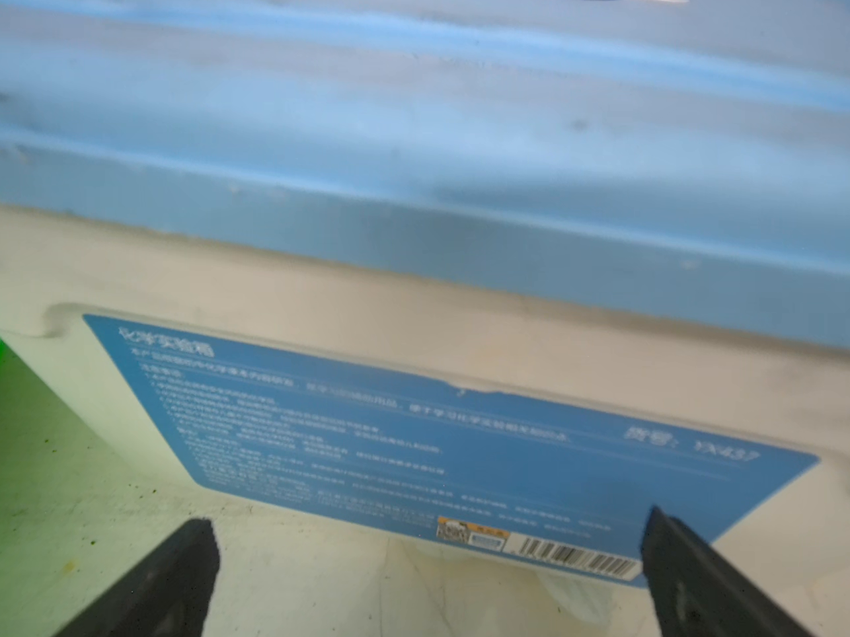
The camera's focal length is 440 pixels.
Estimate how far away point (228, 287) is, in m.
0.088
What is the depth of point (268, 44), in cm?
6.6
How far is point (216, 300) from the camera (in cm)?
9.2
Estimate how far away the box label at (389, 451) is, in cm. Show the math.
Real size ≈ 16.8 cm
Edge pixels: (140, 401), (735, 522)
Size in the image = sqrt((735 - 140)^2 + (522 - 401)^2) = 607 px
Depth = focal length * real size / size in the image = 440 * 16.8 / 607 = 12.2 cm
